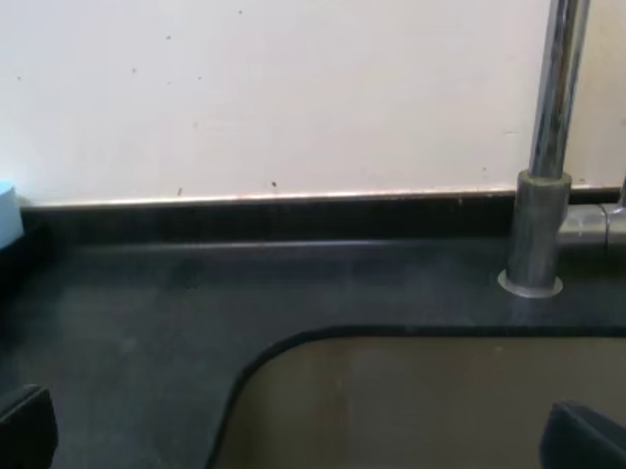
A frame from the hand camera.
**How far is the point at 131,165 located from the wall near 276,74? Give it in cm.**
~17.3 centimeters

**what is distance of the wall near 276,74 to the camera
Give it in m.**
~0.450 meters

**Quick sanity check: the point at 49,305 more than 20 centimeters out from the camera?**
yes

